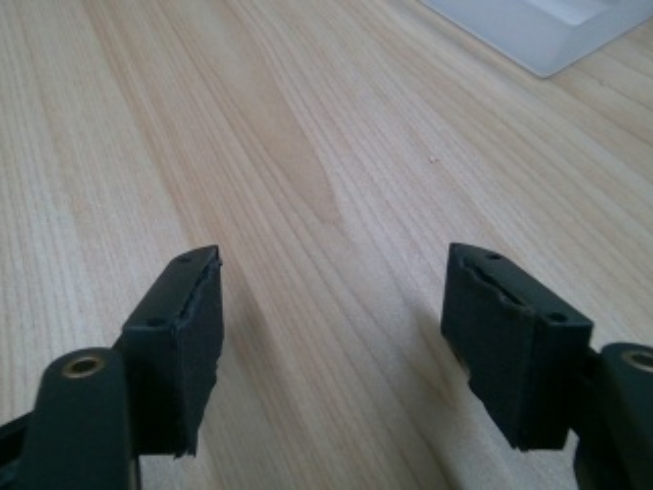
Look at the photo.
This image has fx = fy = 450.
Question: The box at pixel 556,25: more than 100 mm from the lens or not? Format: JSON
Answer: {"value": true}

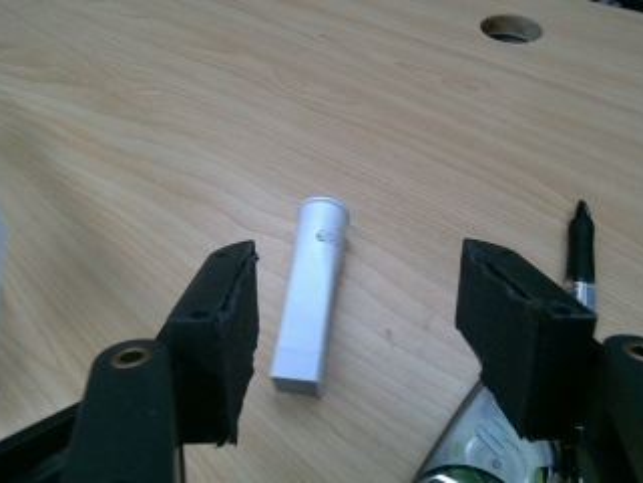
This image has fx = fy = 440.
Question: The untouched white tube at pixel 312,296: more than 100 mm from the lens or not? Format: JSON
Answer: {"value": true}

